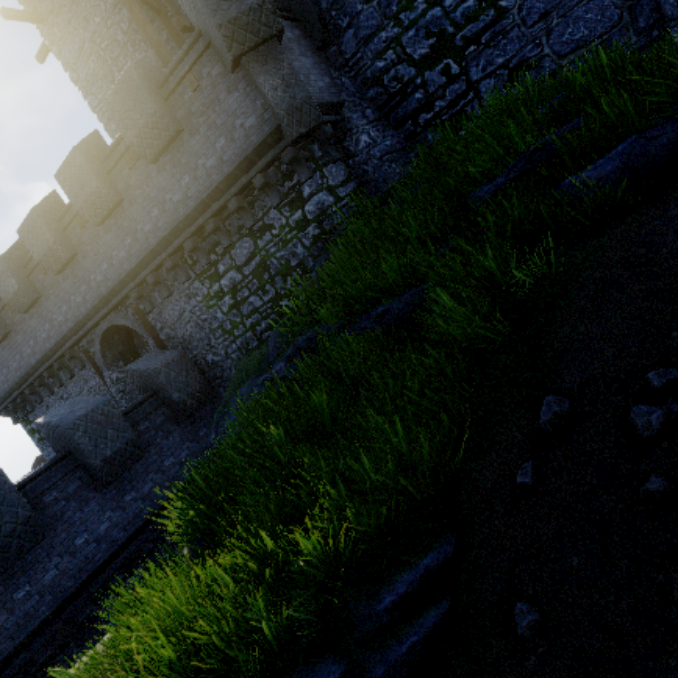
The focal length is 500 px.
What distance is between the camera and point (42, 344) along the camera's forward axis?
701 inches

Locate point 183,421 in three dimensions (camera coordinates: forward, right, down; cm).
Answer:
(1400, -449, 235)

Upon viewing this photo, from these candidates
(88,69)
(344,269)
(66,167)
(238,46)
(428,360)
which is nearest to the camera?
(428,360)

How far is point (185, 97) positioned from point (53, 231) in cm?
654

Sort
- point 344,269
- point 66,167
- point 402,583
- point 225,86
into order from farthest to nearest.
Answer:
1. point 66,167
2. point 225,86
3. point 344,269
4. point 402,583

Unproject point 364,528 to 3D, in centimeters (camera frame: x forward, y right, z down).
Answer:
(537, 25, 200)

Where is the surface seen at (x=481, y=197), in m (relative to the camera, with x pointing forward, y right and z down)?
(7.80, 2.13, -2.15)

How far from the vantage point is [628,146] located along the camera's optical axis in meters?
6.76

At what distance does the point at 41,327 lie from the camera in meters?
17.4

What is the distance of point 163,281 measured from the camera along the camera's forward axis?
14661 millimetres

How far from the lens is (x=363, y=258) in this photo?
929 cm

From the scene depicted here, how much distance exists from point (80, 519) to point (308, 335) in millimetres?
7093

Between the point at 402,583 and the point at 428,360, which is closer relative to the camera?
the point at 402,583

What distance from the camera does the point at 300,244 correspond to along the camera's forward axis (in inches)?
491

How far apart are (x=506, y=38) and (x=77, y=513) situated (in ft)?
47.8

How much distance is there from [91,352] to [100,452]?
24.0 feet

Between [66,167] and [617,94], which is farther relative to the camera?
[66,167]

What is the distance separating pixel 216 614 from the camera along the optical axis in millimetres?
5032

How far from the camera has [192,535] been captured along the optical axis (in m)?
6.41

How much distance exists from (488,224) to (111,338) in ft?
47.7

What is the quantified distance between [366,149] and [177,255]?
6075 mm

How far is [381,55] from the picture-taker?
12628mm

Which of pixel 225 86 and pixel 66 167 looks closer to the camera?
pixel 225 86
